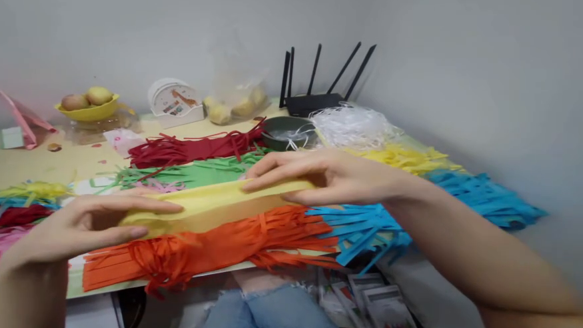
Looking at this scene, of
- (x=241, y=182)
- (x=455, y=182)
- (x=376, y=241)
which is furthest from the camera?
(x=455, y=182)

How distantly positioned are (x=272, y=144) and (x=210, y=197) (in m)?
0.484

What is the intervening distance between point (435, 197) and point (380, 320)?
3.647 feet

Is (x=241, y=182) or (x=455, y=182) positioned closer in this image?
(x=241, y=182)

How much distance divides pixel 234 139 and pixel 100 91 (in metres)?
0.459

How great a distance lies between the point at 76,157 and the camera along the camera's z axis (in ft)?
1.694

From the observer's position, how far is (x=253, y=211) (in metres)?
0.218

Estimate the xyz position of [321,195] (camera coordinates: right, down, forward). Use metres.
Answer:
(0.024, 0.035, 0.190)

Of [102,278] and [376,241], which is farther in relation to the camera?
[376,241]

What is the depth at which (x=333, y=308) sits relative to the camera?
96.2 centimetres

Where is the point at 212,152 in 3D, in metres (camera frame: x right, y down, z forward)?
(-0.228, -0.050, 0.607)

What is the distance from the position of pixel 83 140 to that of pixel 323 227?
0.823 meters

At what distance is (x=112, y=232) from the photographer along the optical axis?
12.3 cm

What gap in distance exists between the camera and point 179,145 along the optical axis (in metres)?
0.591

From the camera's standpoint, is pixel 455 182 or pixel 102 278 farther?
pixel 455 182

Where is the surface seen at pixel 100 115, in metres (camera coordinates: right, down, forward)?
(-0.555, -0.206, 0.539)

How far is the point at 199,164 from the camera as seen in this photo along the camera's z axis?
1.818 ft

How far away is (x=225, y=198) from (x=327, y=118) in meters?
0.615

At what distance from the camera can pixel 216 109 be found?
69.7 cm

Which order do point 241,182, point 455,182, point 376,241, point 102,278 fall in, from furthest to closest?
point 455,182, point 376,241, point 102,278, point 241,182

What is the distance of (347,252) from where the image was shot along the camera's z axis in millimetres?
416

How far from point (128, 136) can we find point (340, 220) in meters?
0.686

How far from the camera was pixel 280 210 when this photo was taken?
0.458 m
